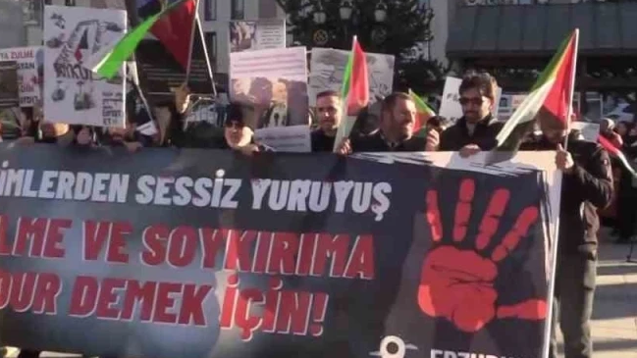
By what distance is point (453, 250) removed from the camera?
5.34 m

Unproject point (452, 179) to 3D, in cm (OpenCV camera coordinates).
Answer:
(73, 0, 539)

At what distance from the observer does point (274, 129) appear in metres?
6.18

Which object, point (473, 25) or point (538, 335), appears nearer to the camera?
point (538, 335)

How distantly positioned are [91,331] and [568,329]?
282 centimetres

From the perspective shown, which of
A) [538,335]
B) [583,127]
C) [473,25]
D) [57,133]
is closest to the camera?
[538,335]

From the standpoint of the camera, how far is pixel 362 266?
5.46 metres

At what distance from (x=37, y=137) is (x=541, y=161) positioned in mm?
3728

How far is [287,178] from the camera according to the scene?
5.67 metres

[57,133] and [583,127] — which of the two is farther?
[583,127]

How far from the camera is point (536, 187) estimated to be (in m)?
5.27

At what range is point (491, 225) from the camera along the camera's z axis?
17.4ft

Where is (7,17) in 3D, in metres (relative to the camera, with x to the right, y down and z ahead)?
(-10.83, -5.65, 32.58)

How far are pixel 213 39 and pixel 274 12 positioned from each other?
4.32 metres

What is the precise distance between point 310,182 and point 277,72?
102 cm

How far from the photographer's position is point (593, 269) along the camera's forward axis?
5.58 meters

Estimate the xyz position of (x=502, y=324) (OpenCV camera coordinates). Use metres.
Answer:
(0.96, 0.77, 5.23)

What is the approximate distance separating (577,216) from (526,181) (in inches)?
15.6

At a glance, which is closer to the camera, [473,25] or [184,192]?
[184,192]

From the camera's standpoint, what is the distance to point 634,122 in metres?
17.0

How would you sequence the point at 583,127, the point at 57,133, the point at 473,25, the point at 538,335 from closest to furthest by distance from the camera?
the point at 538,335, the point at 57,133, the point at 583,127, the point at 473,25

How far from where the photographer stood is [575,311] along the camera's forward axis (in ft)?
17.9

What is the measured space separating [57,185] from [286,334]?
1797 millimetres
